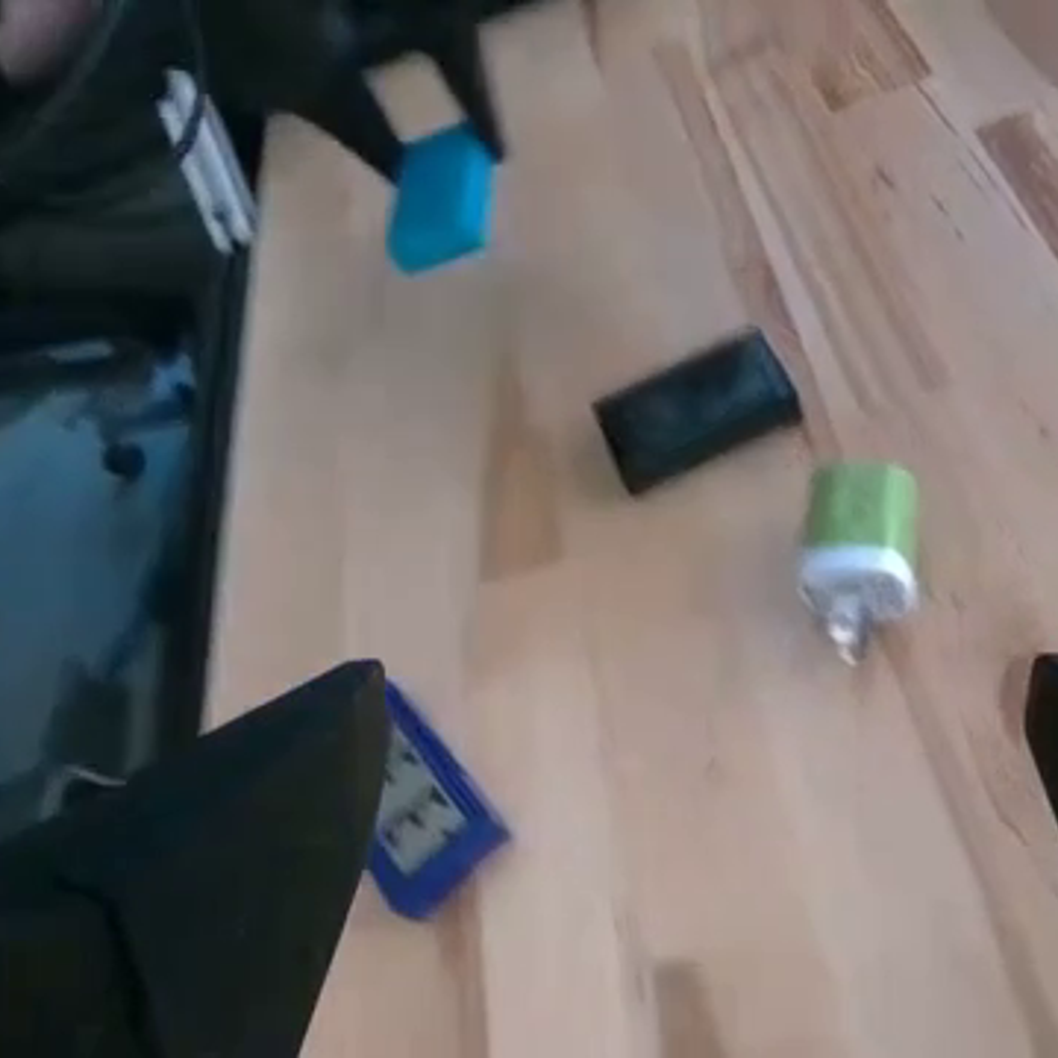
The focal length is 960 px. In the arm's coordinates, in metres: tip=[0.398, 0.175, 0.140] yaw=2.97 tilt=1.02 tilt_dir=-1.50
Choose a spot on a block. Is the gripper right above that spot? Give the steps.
Block: at (439, 216)
Spot straight below the gripper: (915, 946)
Error right in the picture ≈ -0.119 m
Error up in the picture ≈ 0.242 m
Picture right, in the arm's axes = (cos(yaw), sin(yaw)) = (cos(2.97), sin(2.97)) = (-0.985, 0.171)
Picture up, in the arm's axes = (-sin(yaw), cos(yaw)) = (-0.171, -0.985)
Move = error right × picture right + error up × picture up = -0.119 × (-0.985, 0.171) + 0.242 × (-0.171, -0.985) = (0.076, -0.259) m
Goal = tip + move = (0.398, 0.175) + (0.076, -0.259) = (0.474, -0.084) m
Distance to move = √(0.076² + (-0.259)²) = 0.270 m
Lined up (within 0.02 m)? 0.270 ≥ 0.02, so no
